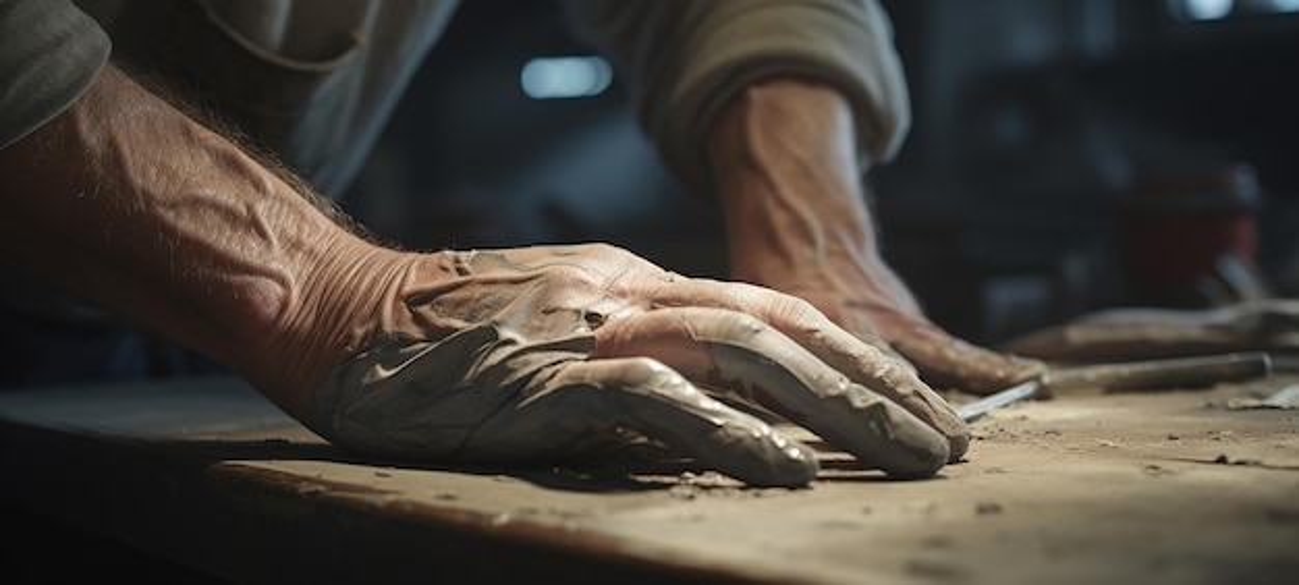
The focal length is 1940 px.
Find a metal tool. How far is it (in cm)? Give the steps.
Location: (1127, 376)
Edges: (957, 409), (1268, 359)
Span in pixels = √((1268 - 957)² + (409 - 359)²) = 315 px
Real span ≈ 16.8 cm
Distance = focal length × real span / span in pixels = 1940 × 16.8 / 315 = 103.5 cm
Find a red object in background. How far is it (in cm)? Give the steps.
Location: (1185, 229)
Edges: (1127, 274), (1254, 177)
Span in pixels = √((1254 - 1127)² + (274 - 177)²) = 160 px
Real span ≈ 17.2 cm
Distance = focal length × real span / span in pixels = 1940 × 17.2 / 160 = 208.6 cm
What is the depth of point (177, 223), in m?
0.83
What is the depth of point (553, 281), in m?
0.80
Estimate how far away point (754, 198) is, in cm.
109.7
